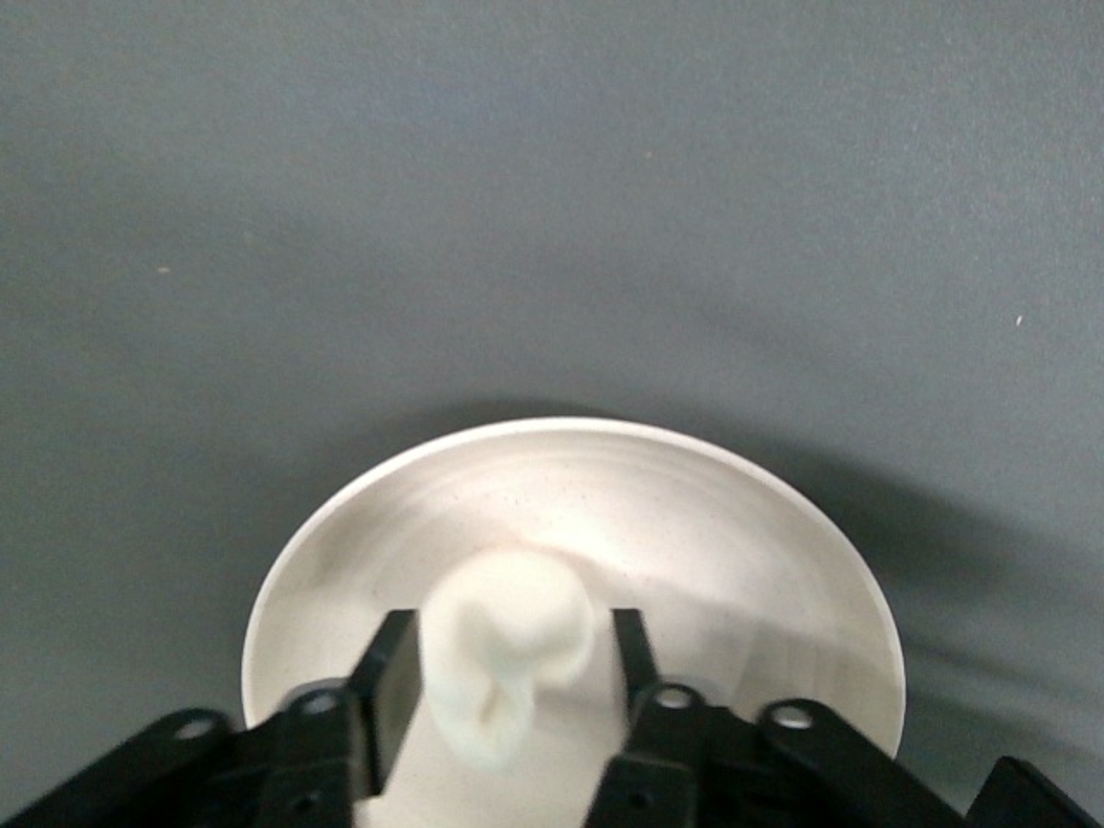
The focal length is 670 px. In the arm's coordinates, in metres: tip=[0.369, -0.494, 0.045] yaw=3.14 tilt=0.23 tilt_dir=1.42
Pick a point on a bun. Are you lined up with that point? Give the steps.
Bun: pixel (504, 656)
Going straight down, the gripper lands at: (529, 574)
Error right in the image ≈ -0.009 m
Error up in the image ≈ -0.028 m
Image right, in the arm's axes = (cos(yaw), sin(yaw)) = (cos(3.14), sin(3.14)) = (-1.000, 0.002)
Image up, in the arm's axes = (-sin(yaw), cos(yaw)) = (-0.002, -1.000)
Move = error right × image right + error up × image up = -0.009 × (-1.000, 0.002) + (-0.028) × (-0.002, -1.000) = (0.009, 0.028) m
Target = tip + move = (0.369, -0.494) + (0.009, 0.028) = (0.378, -0.466) m
Distance to move = √(0.009² + 0.028²) = 0.029 m
Lined up (within 0.02 m)? 0.029 ≥ 0.02, so no
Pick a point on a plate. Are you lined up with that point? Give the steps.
Plate: pixel (690, 518)
Going straight down, the gripper lands at: (529, 574)
Error right in the image ≈ 0.049 m
Error up in the image ≈ 0.020 m
Image right, in the arm's axes = (cos(yaw), sin(yaw)) = (cos(3.14), sin(3.14)) = (-1.000, 0.002)
Image up, in the arm's axes = (-sin(yaw), cos(yaw)) = (-0.002, -1.000)
Move = error right × image right + error up × image up = 0.049 × (-1.000, 0.002) + 0.020 × (-0.002, -1.000) = (-0.049, -0.020) m
Target = tip + move = (0.369, -0.494) + (-0.049, -0.020) = (0.320, -0.514) m
Distance to move = √((-0.049)² + (-0.020)²) = 0.053 m
Lined up (within 0.02 m)? 0.053 ≥ 0.02, so no
